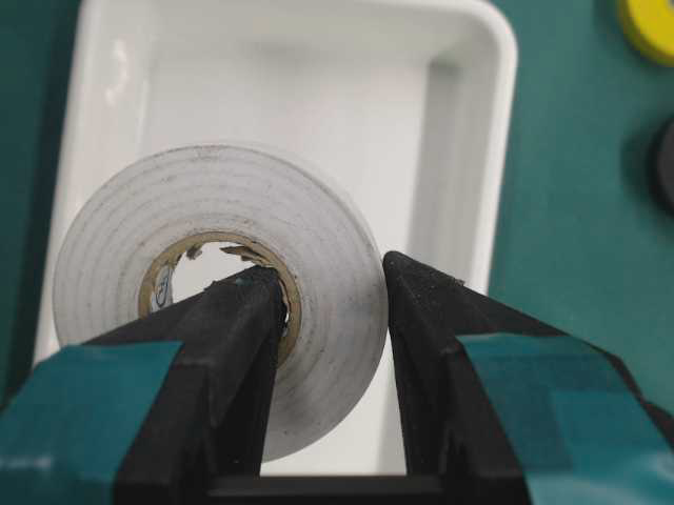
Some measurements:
Checking: how far is pixel (315, 217) from my camera right now?
14.3 cm

which one is more distant pixel (174, 349) or pixel (524, 112)
Pixel (524, 112)

Checking: how far is pixel (112, 426) from my camera right now?
7.7 cm

How far into the scene is pixel (310, 469), counting from the camera?
38.5 cm

Tell me how far into the scene pixel (516, 215) sits, measured from the camera.
37.5 cm

At what distance from the camera does pixel (309, 125) appear?
38.5 cm

Tell me the distance between pixel (315, 217) and pixel (174, 349).
5.3 cm

